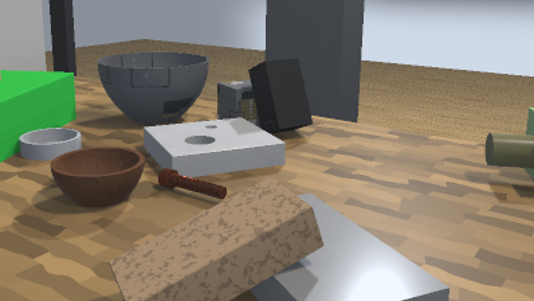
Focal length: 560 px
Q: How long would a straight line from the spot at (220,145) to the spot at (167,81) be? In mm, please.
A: 135
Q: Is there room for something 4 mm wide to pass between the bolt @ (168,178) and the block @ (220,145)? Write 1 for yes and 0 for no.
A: 1
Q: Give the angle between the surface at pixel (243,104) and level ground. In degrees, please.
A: 90
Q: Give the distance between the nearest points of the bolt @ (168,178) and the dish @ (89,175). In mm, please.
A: 15
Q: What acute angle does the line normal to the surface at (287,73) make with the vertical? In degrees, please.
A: 66
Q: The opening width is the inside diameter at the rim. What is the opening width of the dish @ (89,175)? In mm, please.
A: 62
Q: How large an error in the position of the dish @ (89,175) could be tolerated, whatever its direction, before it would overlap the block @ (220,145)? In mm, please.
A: 29
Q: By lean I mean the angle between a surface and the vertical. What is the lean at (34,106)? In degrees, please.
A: 0
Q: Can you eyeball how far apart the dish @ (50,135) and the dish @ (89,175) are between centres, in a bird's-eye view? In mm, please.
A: 133
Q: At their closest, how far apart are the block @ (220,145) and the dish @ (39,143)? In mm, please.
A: 60
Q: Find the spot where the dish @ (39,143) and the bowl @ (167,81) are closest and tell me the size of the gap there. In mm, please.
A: 71
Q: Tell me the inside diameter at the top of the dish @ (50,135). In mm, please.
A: 50
